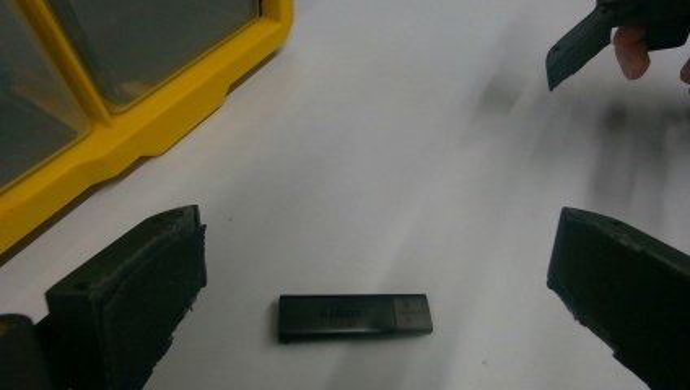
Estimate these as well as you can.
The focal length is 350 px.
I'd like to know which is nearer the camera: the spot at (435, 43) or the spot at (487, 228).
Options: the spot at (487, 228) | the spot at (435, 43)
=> the spot at (487, 228)
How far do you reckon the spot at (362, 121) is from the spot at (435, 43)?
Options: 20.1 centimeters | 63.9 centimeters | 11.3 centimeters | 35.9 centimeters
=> 11.3 centimeters
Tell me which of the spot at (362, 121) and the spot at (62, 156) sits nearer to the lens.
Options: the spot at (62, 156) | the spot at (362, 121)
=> the spot at (62, 156)
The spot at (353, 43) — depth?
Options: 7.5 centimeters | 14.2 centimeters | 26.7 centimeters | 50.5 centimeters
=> 26.7 centimeters
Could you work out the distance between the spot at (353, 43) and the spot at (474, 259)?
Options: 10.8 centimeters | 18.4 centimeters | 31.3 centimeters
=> 18.4 centimeters
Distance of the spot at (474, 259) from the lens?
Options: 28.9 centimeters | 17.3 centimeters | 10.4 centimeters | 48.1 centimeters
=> 17.3 centimeters
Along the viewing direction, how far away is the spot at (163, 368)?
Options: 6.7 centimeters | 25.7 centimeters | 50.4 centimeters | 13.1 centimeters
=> 13.1 centimeters
